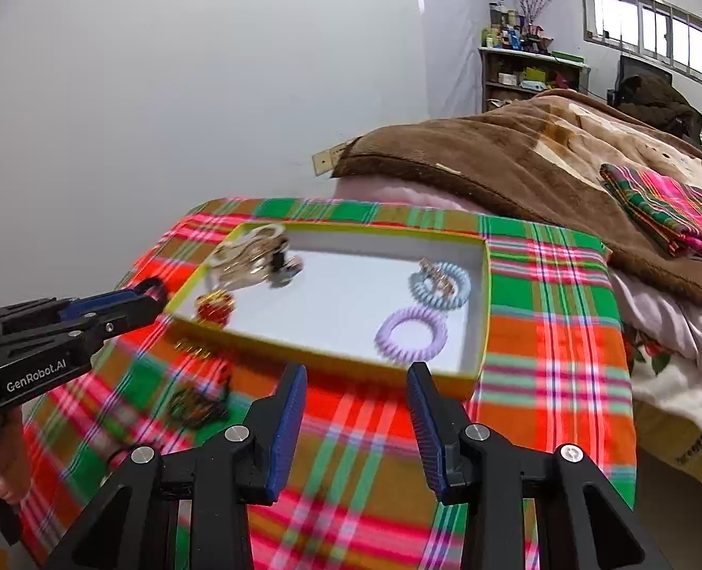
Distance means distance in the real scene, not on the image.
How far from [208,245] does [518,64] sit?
2.311 m

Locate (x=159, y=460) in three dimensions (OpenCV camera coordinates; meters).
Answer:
(-0.050, 0.045, 0.064)

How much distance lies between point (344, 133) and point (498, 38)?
151.1 cm

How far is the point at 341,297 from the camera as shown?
0.975 ft

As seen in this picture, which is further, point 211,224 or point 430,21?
point 430,21

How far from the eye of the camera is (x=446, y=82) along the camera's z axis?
153.7 centimetres

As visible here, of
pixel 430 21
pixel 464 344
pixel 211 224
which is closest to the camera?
pixel 464 344

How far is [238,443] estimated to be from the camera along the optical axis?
0.239ft

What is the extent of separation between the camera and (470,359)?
223 millimetres

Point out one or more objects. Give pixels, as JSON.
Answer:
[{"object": "shallow yellow-rimmed tray", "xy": [482, 305]}, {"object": "red bead bracelet", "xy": [214, 305]}, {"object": "purple coil tie", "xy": [411, 334]}, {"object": "dark beaded bracelet", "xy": [194, 405]}]

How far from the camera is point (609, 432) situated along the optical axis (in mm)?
156

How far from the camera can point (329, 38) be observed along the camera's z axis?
0.951 meters

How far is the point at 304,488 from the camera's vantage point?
0.175 m

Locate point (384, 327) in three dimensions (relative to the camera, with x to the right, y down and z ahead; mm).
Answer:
(27, 34, 257)

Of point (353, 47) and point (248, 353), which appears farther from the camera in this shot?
point (353, 47)

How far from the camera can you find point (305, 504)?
0.548ft

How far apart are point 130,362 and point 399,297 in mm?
279

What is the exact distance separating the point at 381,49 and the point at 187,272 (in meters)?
1.315
